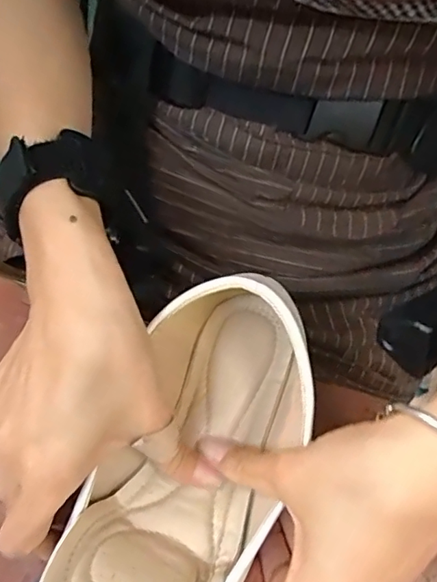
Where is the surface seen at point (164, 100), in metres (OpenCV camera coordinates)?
(-0.035, -0.116, 0.343)

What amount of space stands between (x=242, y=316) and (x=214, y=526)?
0.370ft

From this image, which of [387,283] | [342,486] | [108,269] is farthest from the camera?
[387,283]

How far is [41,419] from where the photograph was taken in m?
0.21

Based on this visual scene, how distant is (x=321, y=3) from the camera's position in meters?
0.26

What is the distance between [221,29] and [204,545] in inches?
10.20

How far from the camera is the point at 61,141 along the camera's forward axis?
9.83 inches

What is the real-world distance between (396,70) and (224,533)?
260 millimetres

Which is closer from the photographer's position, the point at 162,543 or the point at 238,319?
the point at 162,543

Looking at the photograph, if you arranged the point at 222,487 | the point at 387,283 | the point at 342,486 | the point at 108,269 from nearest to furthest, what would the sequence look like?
the point at 342,486
the point at 108,269
the point at 222,487
the point at 387,283

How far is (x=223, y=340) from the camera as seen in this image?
294 mm

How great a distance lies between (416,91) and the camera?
325 mm

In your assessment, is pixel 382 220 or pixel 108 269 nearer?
pixel 108 269

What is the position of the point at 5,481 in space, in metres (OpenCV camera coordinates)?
(-0.098, 0.087, 0.227)

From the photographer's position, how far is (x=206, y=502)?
256 millimetres

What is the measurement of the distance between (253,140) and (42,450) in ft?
0.70

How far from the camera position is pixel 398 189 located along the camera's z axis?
371mm

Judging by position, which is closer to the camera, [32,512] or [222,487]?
[32,512]

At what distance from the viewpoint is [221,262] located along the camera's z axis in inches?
14.22

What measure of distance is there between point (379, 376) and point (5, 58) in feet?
1.03

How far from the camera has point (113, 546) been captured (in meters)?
0.22

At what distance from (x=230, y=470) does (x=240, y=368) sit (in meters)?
0.06

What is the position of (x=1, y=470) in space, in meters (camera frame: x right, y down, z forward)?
(-0.099, 0.082, 0.227)
